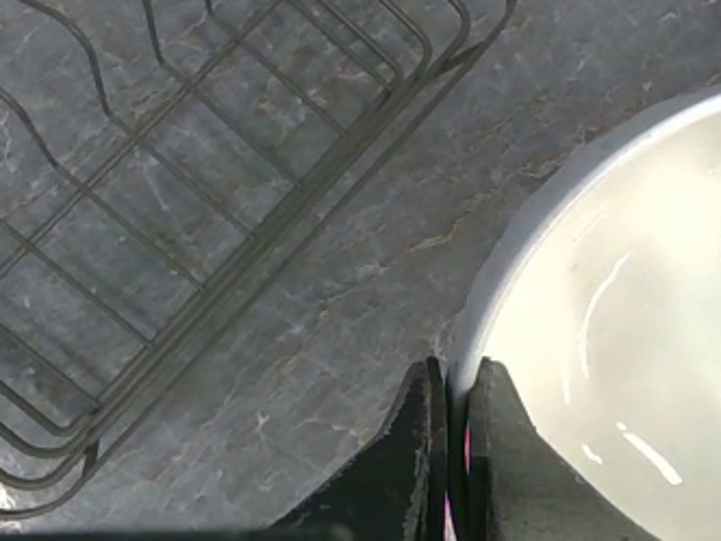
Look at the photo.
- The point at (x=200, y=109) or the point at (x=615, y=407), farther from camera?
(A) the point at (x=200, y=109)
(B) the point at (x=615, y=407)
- A
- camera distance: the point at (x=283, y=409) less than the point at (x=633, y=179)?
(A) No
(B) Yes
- A
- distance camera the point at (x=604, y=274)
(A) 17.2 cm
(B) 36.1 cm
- A
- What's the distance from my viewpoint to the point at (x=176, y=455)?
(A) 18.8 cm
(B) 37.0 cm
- B
